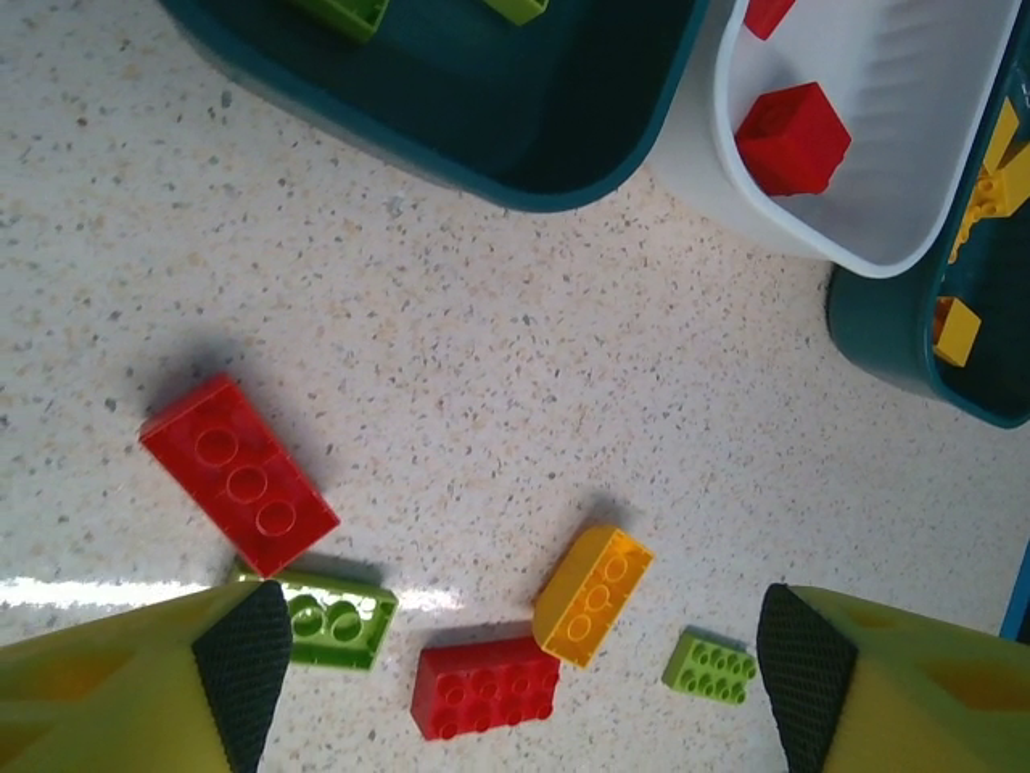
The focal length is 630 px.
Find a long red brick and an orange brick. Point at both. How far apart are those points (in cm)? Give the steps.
Long red brick: pixel (240, 472), depth ≈ 20.3 cm
Orange brick: pixel (591, 593), depth ≈ 28.9 cm
Offset in the image plane ≈ 14.2 cm
Depth offset = 28.9 − 20.3 = 8.6 cm
Distance = √(offset in the image plane² + depth offset²) = √(14.2² + 8.6²) = 16.6 cm
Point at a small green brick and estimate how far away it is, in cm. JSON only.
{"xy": [707, 665], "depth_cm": 35.9}
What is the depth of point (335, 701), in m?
0.259
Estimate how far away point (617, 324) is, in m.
0.293
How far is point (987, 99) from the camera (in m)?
0.292
